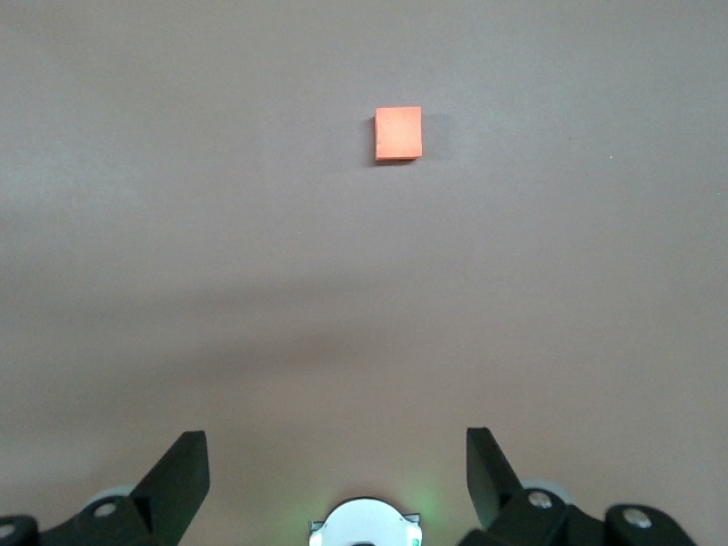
(1) Which is farther away in this picture, the orange block located at <398, 133> or point <488, 445>?
Solution: The orange block located at <398, 133>
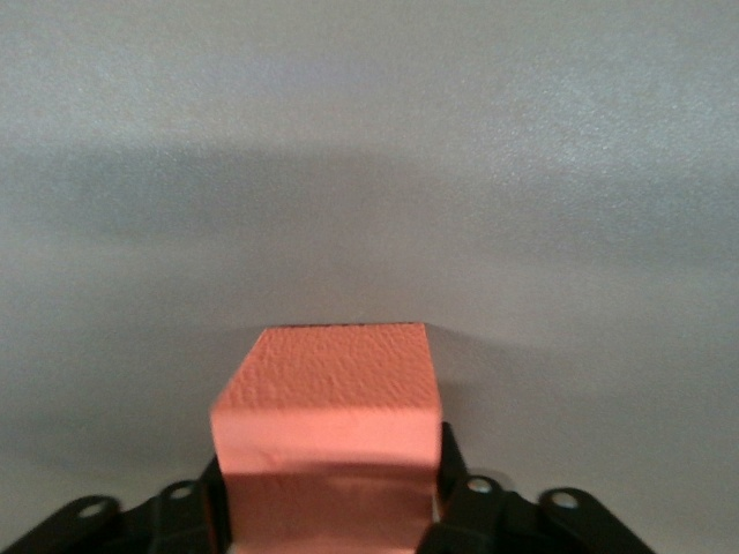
(2) Which is farther away in this picture, the block located at <331, 443> or point <707, 364>?
Solution: Point <707, 364>
